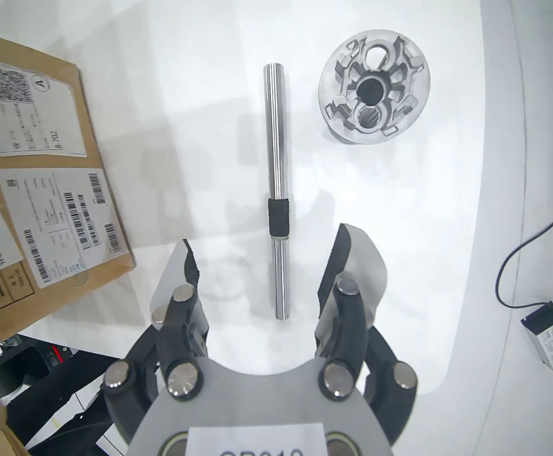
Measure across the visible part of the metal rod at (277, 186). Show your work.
True size ~ 22.7 cm
Opposite edges: (273, 63), (282, 320)
Size in pixels = sqrt((282 - 273)**2 + (320 - 63)**2) = 257 px
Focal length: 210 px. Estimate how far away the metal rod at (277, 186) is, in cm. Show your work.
Distance from the camera = focal length * true size / size in pixels = 210 * 22.7 / 257 = 18.5 cm
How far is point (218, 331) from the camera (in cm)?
26.3
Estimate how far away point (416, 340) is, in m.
0.207
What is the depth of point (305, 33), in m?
0.154
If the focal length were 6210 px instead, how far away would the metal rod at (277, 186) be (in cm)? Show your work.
Distance from the camera = focal length * true size / size in pixels = 6210 * 22.7 / 257 = 548.5 cm
